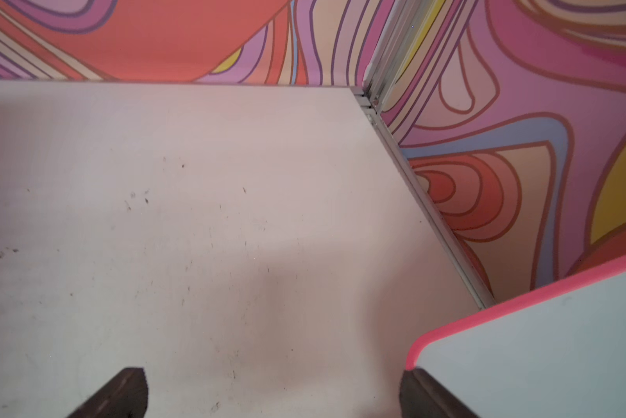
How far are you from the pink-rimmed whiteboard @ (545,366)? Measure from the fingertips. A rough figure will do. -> 13 cm
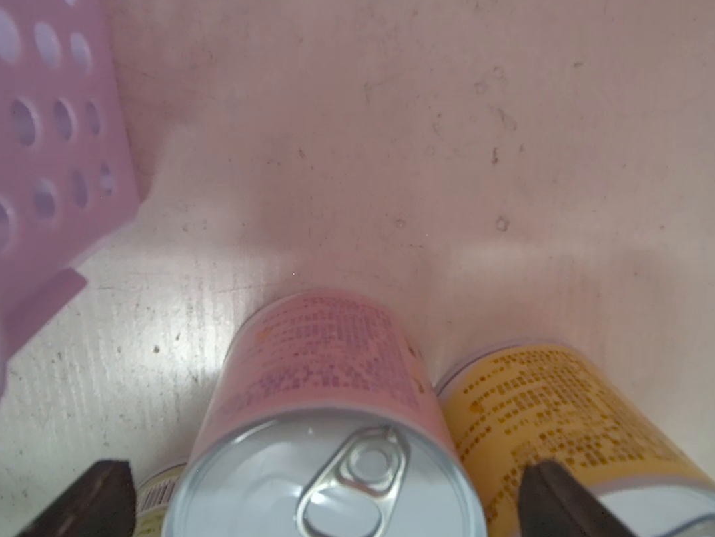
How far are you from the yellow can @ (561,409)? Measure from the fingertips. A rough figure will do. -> 7 cm
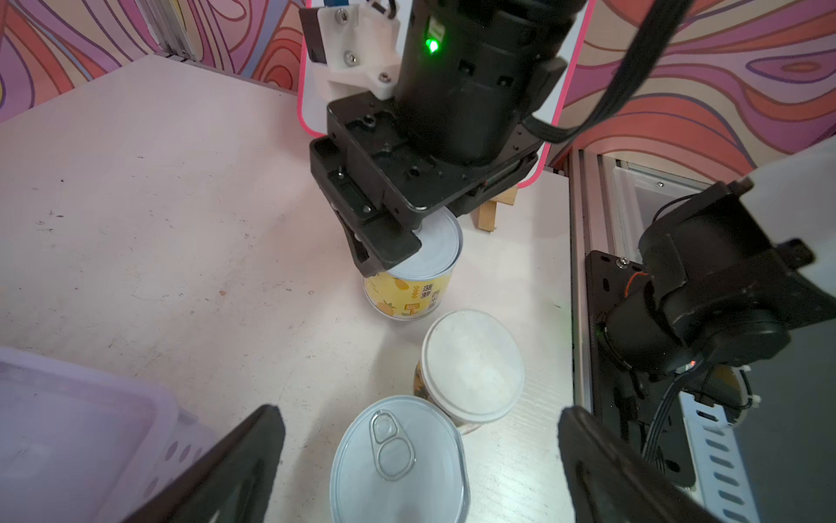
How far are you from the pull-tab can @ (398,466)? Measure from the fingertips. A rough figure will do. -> 8 cm
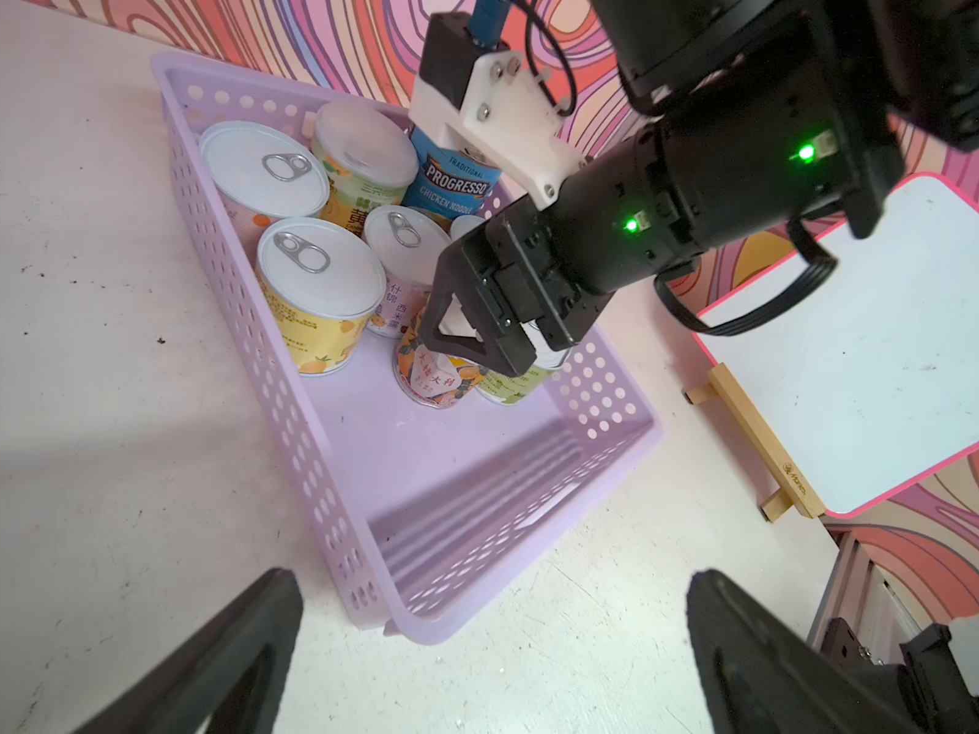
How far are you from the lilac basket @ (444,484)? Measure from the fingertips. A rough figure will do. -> 20 cm
